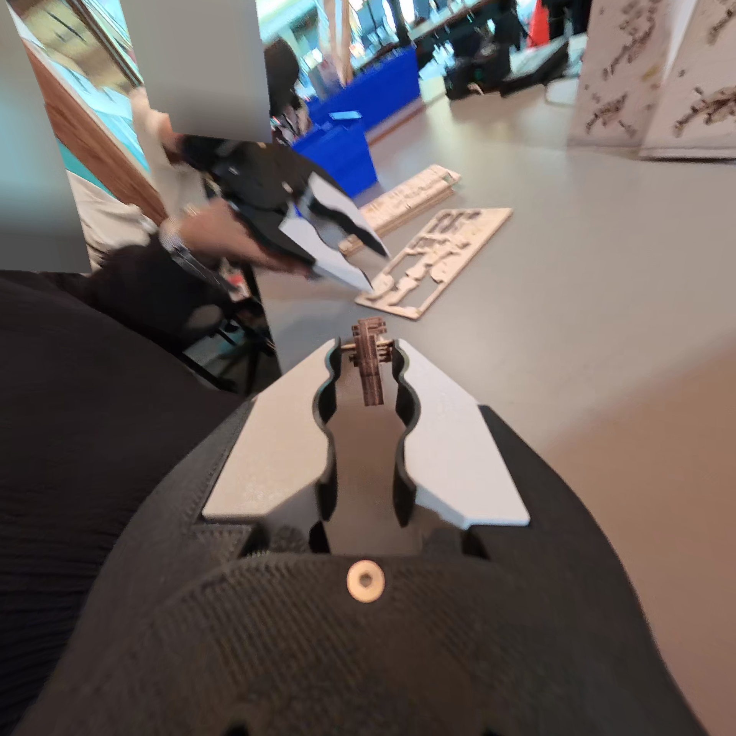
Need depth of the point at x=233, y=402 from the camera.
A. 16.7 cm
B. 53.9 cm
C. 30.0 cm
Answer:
C.
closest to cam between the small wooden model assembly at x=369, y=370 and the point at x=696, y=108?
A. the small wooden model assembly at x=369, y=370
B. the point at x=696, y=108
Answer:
A.
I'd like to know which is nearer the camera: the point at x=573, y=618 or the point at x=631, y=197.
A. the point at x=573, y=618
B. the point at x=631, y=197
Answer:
A.
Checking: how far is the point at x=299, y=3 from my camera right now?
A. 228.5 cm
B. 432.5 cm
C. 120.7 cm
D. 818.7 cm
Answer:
B.
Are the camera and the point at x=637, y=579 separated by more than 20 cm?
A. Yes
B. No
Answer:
B.
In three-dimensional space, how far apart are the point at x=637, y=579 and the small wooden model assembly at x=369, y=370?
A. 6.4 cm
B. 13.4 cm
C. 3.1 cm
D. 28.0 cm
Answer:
B.
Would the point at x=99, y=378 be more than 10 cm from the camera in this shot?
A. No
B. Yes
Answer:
B.
